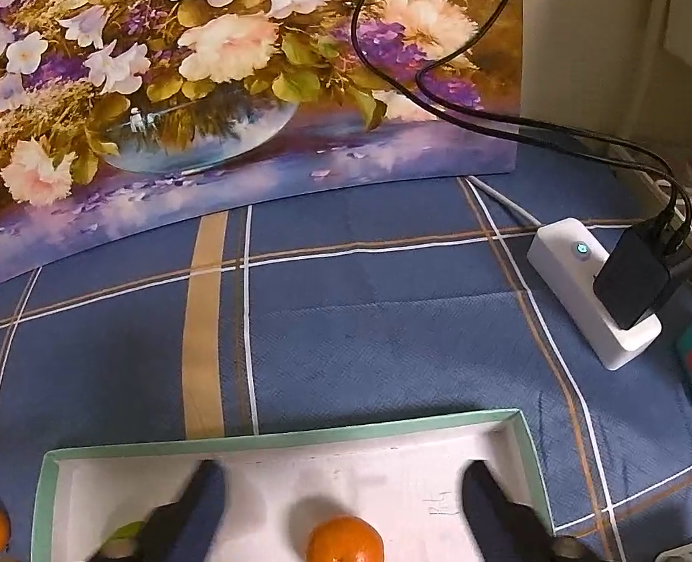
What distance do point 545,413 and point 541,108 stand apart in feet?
1.203

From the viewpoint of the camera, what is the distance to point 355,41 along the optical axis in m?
0.284

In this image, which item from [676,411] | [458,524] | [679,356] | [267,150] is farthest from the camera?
[267,150]

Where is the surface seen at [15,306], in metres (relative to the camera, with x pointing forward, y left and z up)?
(0.314, 0.329, -0.007)

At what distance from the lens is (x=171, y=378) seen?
0.810 ft

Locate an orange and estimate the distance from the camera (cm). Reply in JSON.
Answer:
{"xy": [344, 553], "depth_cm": 15.4}

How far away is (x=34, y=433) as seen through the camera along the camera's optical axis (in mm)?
228

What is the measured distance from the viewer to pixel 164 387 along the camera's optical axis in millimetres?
244

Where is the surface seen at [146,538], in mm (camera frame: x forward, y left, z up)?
(64, 41, -50)

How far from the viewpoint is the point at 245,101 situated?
0.303 meters

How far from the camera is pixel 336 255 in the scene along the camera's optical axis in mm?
311

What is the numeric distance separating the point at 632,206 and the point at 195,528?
45.8 cm

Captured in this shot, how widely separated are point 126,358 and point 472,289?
0.831 feet

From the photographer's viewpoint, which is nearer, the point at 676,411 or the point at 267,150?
the point at 676,411

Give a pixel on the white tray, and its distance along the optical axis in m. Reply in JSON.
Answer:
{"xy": [508, 436], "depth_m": 0.206}

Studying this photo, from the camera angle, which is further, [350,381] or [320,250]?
[320,250]

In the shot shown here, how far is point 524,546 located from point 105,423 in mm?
264

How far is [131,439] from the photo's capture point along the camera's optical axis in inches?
8.76

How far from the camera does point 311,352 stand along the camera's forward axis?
0.255 metres
